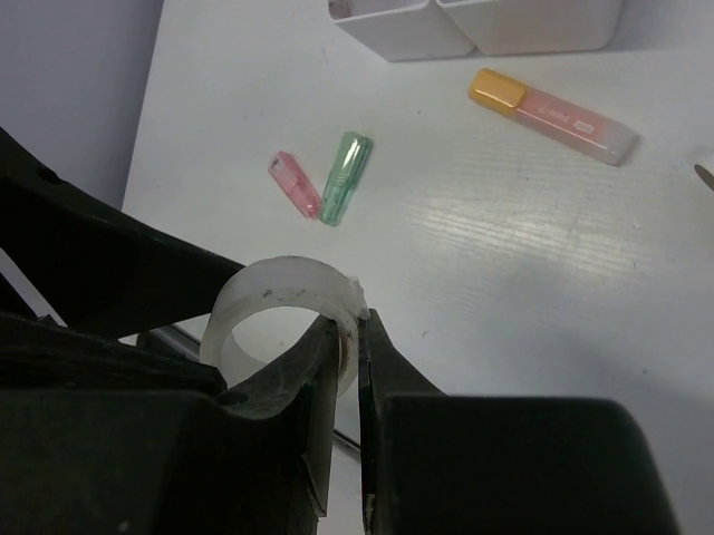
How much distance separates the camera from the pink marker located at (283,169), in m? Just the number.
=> 0.430
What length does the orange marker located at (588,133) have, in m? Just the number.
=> 0.115
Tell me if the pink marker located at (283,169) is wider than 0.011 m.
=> Yes.
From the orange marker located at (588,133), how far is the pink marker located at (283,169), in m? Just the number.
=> 0.273
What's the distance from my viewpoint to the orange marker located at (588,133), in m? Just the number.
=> 0.267
